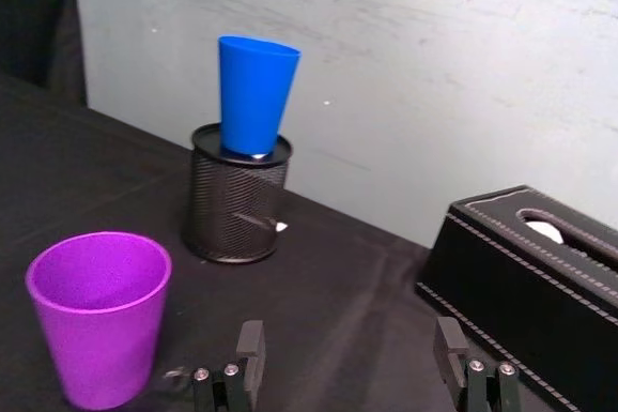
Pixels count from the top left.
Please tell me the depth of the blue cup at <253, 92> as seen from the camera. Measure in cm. 30.6 centimetres.
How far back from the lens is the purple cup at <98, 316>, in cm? 18.1 centimetres.
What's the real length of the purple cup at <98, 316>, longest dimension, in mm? 93 millimetres.
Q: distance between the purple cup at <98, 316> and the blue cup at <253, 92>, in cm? 18.5 centimetres.
